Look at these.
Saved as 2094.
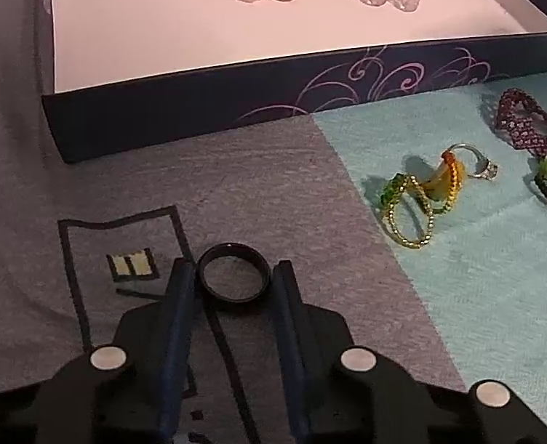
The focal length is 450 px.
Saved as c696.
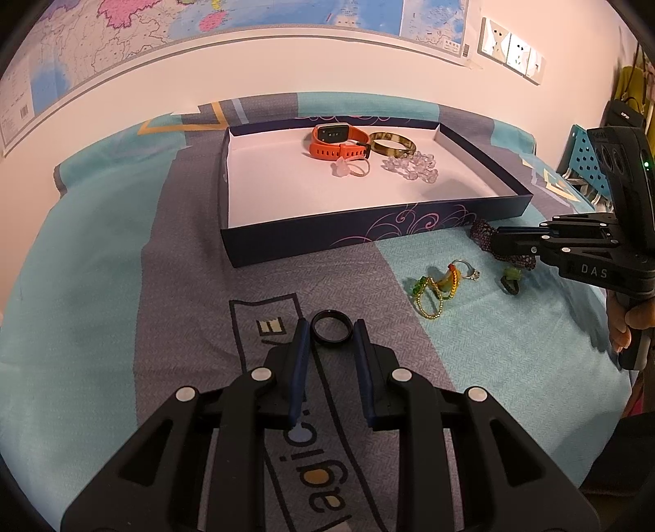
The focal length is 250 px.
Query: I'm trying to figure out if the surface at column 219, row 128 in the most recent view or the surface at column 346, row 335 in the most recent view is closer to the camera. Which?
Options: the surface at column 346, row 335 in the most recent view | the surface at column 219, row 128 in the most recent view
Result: the surface at column 346, row 335 in the most recent view
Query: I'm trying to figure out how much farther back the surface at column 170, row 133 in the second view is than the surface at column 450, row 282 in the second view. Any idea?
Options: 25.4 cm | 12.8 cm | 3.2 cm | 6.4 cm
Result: 12.8 cm
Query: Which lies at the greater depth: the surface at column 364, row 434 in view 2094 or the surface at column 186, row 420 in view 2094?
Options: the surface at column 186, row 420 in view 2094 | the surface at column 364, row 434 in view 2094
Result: the surface at column 186, row 420 in view 2094
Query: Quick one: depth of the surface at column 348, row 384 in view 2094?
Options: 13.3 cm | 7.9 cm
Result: 7.9 cm
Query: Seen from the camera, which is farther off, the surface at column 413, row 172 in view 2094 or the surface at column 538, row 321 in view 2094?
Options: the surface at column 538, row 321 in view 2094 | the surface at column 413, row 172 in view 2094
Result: the surface at column 413, row 172 in view 2094
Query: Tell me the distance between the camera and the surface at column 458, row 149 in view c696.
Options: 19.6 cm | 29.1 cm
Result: 29.1 cm
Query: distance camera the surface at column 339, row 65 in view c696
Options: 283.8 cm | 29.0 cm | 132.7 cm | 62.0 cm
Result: 29.0 cm
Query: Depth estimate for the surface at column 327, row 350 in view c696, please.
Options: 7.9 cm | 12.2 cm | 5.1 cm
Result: 12.2 cm
